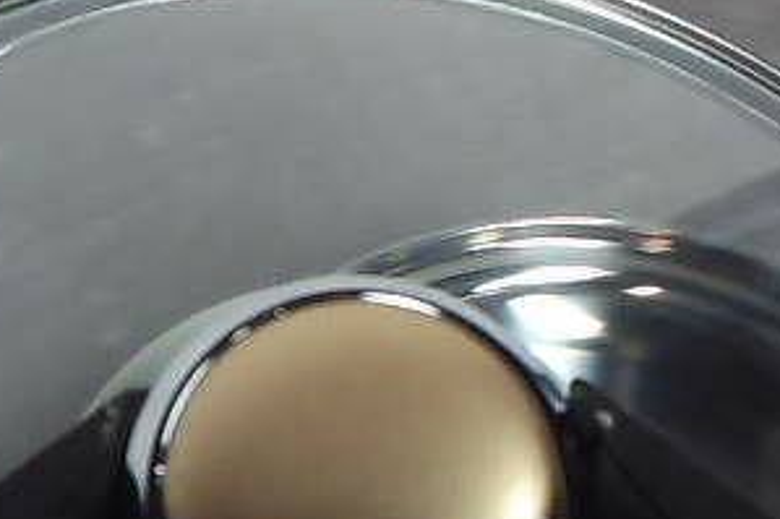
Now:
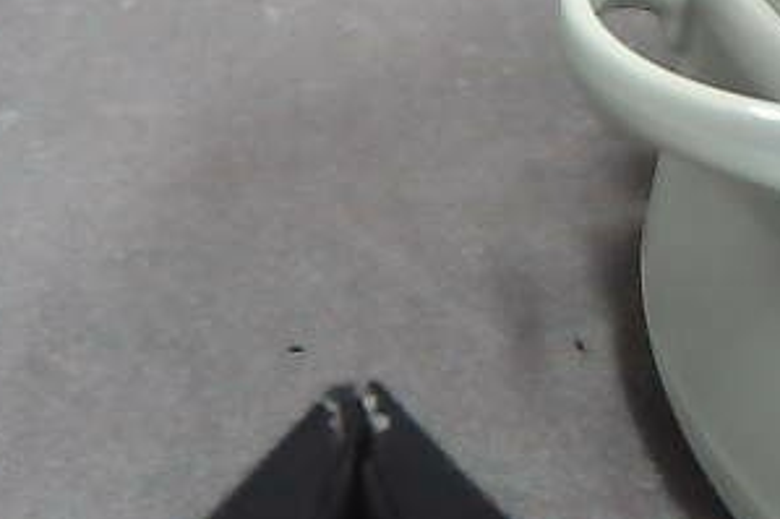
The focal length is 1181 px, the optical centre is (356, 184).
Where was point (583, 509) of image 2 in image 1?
out of view
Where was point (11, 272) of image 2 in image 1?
out of view
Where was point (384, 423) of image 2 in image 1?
on the gripper
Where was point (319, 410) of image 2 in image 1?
on the gripper
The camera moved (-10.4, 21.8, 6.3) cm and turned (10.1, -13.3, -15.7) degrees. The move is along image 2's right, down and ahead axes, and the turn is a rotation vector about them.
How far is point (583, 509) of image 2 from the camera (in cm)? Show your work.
Match in image 1: out of view, so can't triangulate
Estimated depth ≈ 26.1 cm
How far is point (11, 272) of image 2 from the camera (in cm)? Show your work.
Match in image 1: out of view, so can't triangulate
Estimated depth ≈ 33.0 cm
